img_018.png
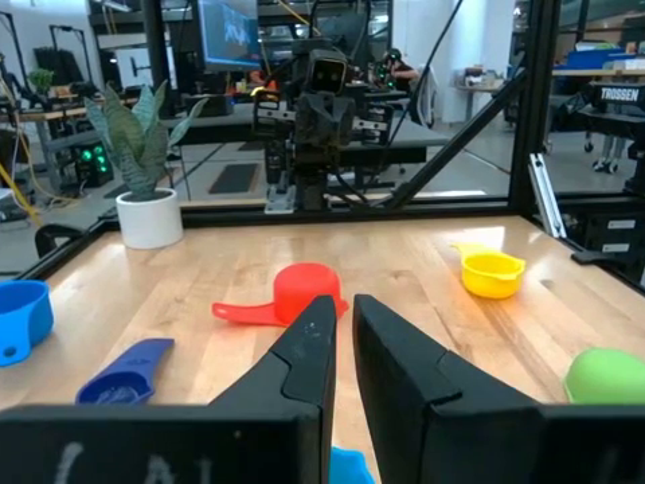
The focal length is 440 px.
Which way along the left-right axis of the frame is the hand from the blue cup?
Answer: Right
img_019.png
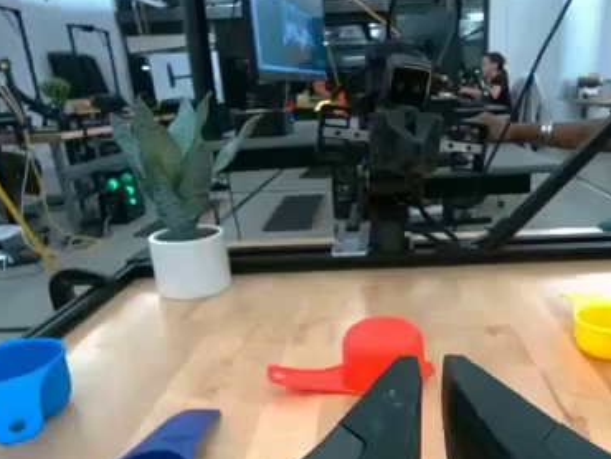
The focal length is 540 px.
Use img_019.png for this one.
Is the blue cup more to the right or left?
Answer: Left
